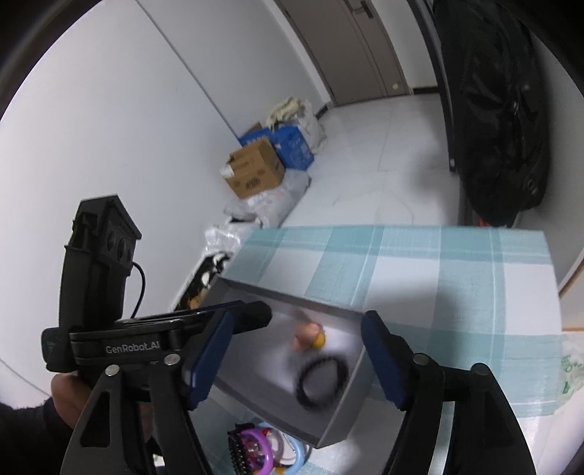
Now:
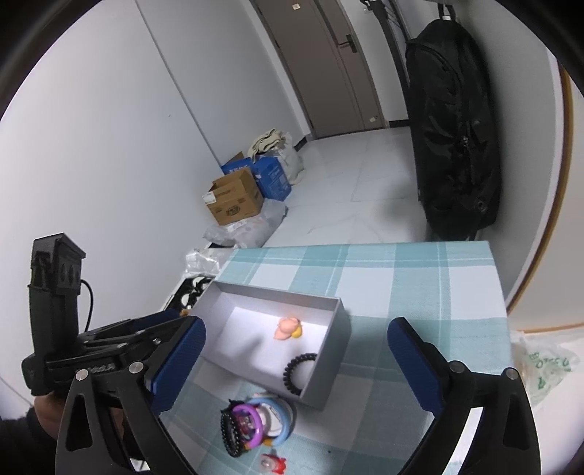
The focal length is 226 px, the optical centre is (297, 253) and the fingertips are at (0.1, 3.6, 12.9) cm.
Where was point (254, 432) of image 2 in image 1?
[264, 459]
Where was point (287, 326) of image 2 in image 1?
[307, 334]
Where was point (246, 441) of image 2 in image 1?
[255, 469]
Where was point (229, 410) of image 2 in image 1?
[236, 433]
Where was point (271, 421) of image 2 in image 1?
[284, 447]
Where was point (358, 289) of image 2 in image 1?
[397, 285]
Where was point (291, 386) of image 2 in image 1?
[306, 401]
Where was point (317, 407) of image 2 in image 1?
[341, 435]
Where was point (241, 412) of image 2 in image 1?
[249, 437]
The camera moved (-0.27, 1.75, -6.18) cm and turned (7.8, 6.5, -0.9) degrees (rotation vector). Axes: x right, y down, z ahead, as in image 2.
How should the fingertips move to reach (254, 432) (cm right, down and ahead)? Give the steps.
Match in image 1: (264, 459)
Lens distortion: too large to triangulate
Depth by eye ≈ 16.1 cm
Right of the camera ≈ -4.0 cm
Down from the camera ≈ 16.9 cm
From the fingertips = (right, down, depth) - fingertips = (-4.0, 16.9, 16.1) - (0.1, 3.6, 12.9) = (-4.1, 13.3, 3.2) cm
Between the fingers? no
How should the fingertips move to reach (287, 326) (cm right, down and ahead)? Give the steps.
Match in image 1: (307, 334)
Lens distortion: small
Corrected for the turn = (307, 334) rotated by (-7.8, -6.5, 0.9) degrees = (280, 371)
Shift in y = 371 - 326 = 45 px
Pixels from centre = 371 - 253 = 118 px
Depth = (focal length × move down - pixels from centre × move ahead) / shift = (226 × 1.75 - 118 × (-6.18)) / 45 = (395.5 - (-729.24)) / 45 = 1124.74 / 45 = 25.0 cm
Right of the camera ≈ -1.2 cm
Down from the camera ≈ 8.4 cm
From the fingertips = (right, down, depth) - fingertips = (-1.2, 8.4, 25.0) - (0.1, 3.6, 12.9) = (-1.3, 4.8, 12.1) cm
Between the fingers? no
